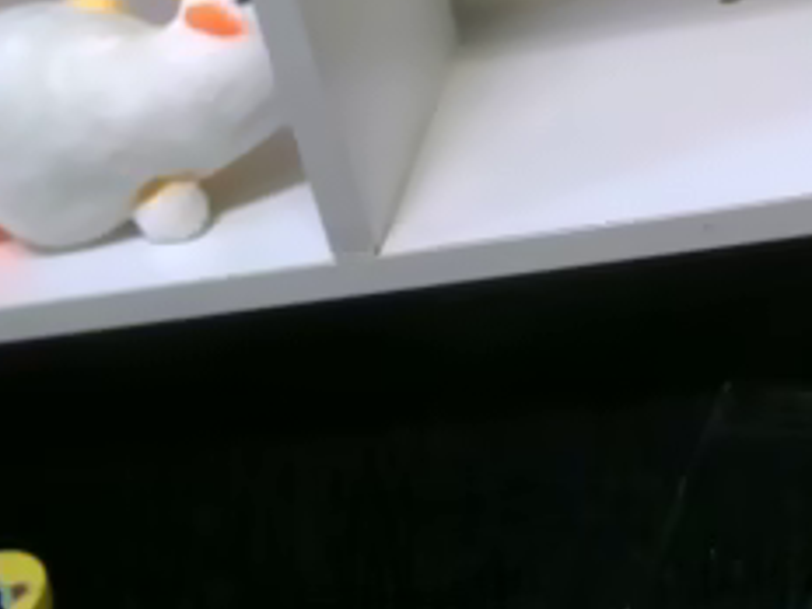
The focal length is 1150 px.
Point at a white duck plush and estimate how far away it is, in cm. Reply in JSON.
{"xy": [103, 106], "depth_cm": 33.9}
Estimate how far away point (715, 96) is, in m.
0.375
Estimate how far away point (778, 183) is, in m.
0.316
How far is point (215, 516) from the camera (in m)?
0.375
